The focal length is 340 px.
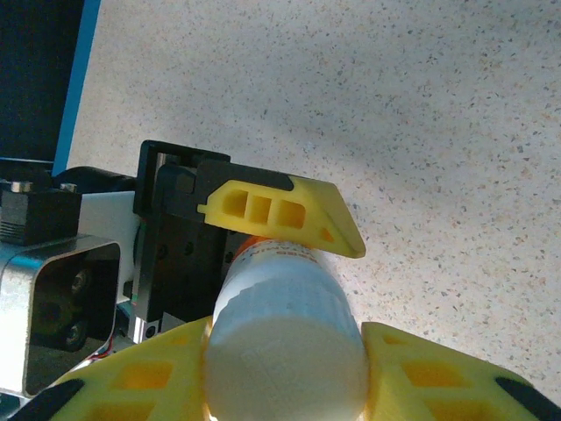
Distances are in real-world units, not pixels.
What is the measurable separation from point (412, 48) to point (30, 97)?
632mm

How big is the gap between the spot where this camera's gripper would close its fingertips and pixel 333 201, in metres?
0.065

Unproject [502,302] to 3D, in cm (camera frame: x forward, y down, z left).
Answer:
(23.4, 6.1, -15.2)

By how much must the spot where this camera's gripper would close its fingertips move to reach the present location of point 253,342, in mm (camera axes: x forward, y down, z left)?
(-19, -7, 7)

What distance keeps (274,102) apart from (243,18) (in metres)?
0.106

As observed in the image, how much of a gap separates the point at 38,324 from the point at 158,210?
62 millimetres

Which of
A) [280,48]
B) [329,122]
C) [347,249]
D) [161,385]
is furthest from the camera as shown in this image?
[280,48]

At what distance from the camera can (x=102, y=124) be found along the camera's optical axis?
21.13 inches

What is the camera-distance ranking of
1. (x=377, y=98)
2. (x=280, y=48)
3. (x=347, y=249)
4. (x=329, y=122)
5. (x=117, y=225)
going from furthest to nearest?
1. (x=280, y=48)
2. (x=329, y=122)
3. (x=377, y=98)
4. (x=117, y=225)
5. (x=347, y=249)

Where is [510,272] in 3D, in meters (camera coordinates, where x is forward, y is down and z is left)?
(0.231, 0.040, -0.156)

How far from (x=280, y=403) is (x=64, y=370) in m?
0.079

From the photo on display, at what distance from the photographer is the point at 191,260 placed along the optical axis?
0.546 feet

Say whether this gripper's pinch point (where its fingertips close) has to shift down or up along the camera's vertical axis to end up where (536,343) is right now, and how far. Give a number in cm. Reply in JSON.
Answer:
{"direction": "down", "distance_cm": 5.1}

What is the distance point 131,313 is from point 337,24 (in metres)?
0.284

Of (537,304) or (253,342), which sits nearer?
(253,342)

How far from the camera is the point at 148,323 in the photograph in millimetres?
152

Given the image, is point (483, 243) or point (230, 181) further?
point (483, 243)

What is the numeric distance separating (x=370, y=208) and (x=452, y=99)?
0.102 m

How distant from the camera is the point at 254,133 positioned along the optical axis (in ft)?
1.178

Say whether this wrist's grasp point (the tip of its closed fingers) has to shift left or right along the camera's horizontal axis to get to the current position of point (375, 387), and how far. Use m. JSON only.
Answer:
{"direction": "right", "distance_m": 0.018}

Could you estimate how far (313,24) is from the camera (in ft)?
1.037

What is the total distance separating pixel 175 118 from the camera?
17.05 inches

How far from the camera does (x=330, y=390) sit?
0.074m

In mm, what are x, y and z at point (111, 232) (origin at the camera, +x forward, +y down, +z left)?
(147, 8, 73)

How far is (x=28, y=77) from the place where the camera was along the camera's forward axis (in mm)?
575

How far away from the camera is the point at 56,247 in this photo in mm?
104

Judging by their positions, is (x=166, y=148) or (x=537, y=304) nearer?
(x=166, y=148)
